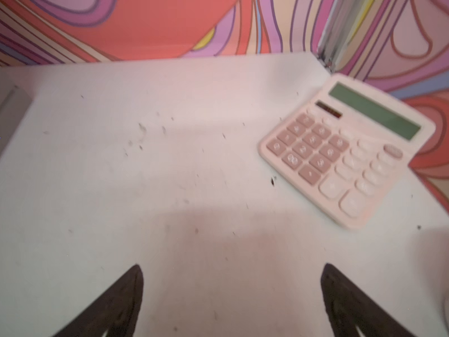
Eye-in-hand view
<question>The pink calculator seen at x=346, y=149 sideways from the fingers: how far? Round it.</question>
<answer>Maybe 0.13 m to the right.</answer>
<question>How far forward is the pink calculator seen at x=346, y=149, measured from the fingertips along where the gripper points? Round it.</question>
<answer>Approx. 0.12 m.</answer>
